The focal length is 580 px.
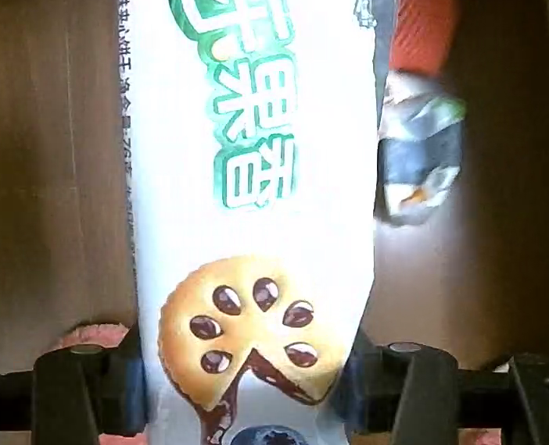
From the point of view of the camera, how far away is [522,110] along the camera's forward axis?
577 millimetres

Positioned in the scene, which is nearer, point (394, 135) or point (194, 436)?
point (194, 436)

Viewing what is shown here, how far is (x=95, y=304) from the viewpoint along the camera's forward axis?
1.873ft

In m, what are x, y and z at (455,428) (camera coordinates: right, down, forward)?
(0.025, 0.029, 0.076)

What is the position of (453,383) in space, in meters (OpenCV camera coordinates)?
(0.029, 0.027, 0.090)

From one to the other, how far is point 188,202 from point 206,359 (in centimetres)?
2.9

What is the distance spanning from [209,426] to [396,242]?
19.23 inches

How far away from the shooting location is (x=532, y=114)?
579 mm

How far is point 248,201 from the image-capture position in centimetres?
9.9

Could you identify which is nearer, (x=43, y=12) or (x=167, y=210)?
(x=167, y=210)

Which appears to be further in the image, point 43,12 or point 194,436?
point 43,12

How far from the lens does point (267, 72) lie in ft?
0.310

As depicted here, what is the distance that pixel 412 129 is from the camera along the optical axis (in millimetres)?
548

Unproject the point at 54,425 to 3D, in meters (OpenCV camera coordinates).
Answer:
(-0.030, 0.029, 0.075)

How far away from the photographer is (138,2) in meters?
0.090

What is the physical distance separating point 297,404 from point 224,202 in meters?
0.041

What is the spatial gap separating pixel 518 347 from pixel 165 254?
60.2 centimetres

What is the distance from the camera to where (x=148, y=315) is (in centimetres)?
10.4

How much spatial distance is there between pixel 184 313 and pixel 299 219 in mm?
26

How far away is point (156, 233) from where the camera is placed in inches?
3.93

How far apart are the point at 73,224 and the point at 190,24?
0.503m
